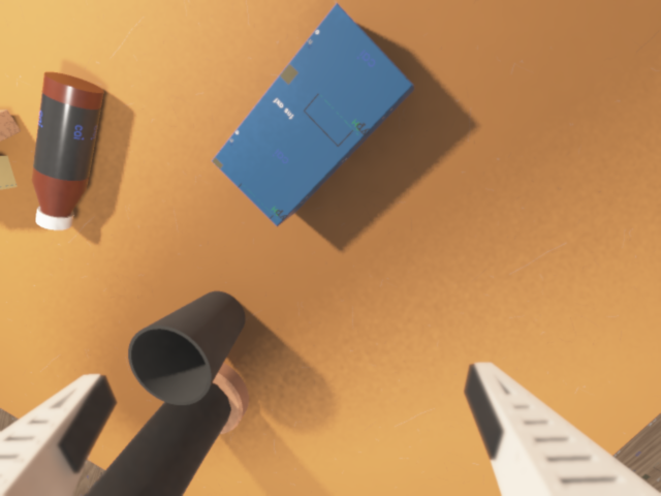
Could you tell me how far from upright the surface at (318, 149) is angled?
90°
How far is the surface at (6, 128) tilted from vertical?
0°
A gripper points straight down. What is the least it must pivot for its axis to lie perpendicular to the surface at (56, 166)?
30°
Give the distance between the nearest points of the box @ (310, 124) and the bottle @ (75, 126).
13 cm
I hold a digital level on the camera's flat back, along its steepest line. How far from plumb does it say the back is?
68°
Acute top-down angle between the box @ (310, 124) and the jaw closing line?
45°
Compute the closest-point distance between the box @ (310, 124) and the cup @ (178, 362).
11 cm
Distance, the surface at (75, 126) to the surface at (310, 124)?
22 cm
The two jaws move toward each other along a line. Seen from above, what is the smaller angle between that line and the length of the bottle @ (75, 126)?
65°
